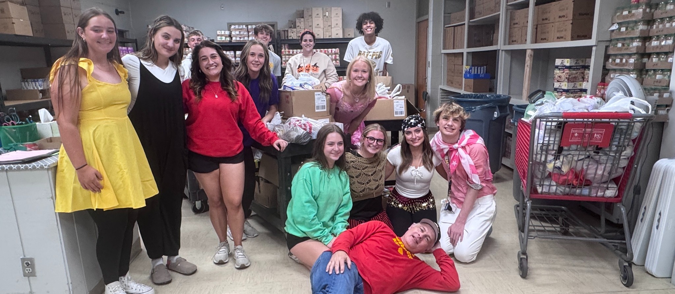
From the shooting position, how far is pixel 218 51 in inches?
87.0

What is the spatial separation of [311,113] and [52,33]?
3.52 metres

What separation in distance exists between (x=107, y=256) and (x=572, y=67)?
3.74m

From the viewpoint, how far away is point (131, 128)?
6.16 ft

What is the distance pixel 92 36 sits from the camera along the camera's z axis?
1.66 metres

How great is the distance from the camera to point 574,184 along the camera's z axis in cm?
226

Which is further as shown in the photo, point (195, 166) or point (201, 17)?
point (201, 17)

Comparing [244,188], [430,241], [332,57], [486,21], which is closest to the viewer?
[430,241]

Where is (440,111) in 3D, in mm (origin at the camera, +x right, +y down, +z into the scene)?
(674, -233, 2586)

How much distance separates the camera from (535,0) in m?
3.98

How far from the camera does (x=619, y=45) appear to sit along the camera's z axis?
9.62 ft

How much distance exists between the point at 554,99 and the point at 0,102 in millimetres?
4357

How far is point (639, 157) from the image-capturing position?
212cm

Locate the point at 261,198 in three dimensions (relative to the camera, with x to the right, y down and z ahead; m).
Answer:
(-0.59, 0.40, 3.07)

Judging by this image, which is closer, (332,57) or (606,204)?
(606,204)

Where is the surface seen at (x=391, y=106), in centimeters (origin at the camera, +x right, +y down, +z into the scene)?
(49, -37, 356)

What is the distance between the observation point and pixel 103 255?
6.30 feet

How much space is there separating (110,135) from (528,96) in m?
3.44

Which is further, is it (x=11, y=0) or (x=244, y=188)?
(x=11, y=0)

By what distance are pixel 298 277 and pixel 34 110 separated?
12.7ft

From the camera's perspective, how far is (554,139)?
7.22 ft

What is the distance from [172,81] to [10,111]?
1.91 meters

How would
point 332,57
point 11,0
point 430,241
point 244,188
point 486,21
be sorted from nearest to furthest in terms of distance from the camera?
point 430,241 < point 244,188 < point 11,0 < point 486,21 < point 332,57
